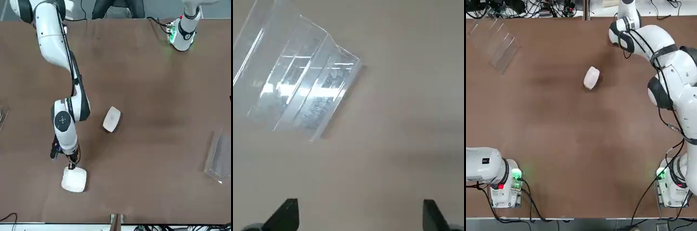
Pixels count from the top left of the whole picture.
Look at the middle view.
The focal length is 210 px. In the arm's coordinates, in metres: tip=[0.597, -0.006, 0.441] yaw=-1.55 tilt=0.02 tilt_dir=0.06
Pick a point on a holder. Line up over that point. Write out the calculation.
Holder: pixel (285, 95)
Spot straight below the gripper: (372, 135)
Offset right in the image ~ -0.188 m
Offset up in the image ~ 0.102 m
Image right, in the arm's axes = (cos(yaw), sin(yaw)) = (cos(-1.55), sin(-1.55)) = (0.021, -1.000)
Image up, in the arm's axes = (-sin(yaw), cos(yaw)) = (1.000, 0.021)
Move = offset right * image right + offset up * image up = -0.188 * (0.021, -1.000) + 0.102 * (1.000, 0.021) = (0.098, 0.190) m
New position = tip + move = (0.597, -0.006) + (0.098, 0.190) = (0.695, 0.184) m
Distance to move = sqrt(0.098**2 + 0.190**2) = 0.214 m
Lined up already (within 0.02 m)? 0.214 >= 0.02, so no
